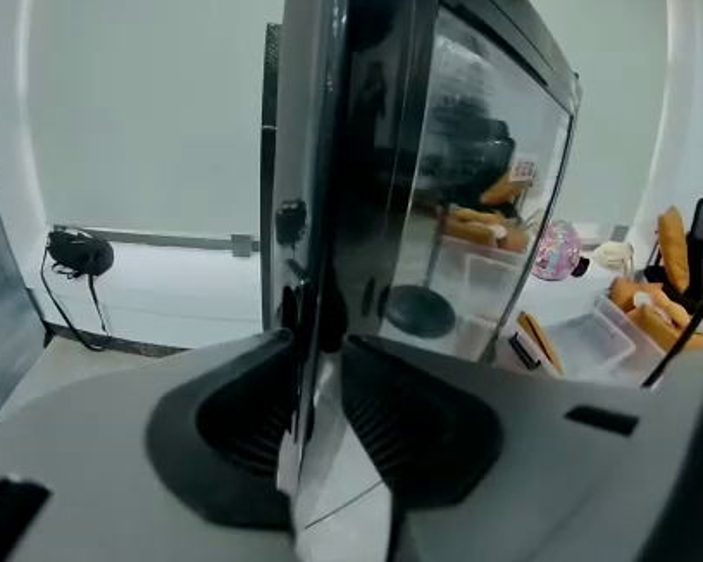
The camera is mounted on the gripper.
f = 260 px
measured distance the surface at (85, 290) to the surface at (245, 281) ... 63 cm.
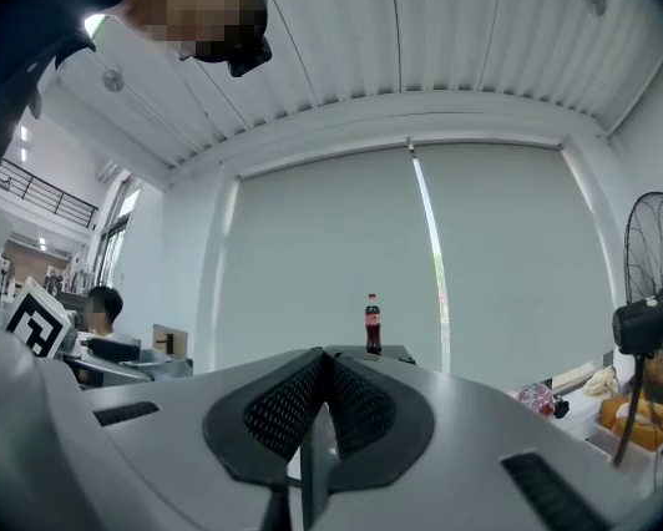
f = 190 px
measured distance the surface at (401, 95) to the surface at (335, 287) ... 167 cm.
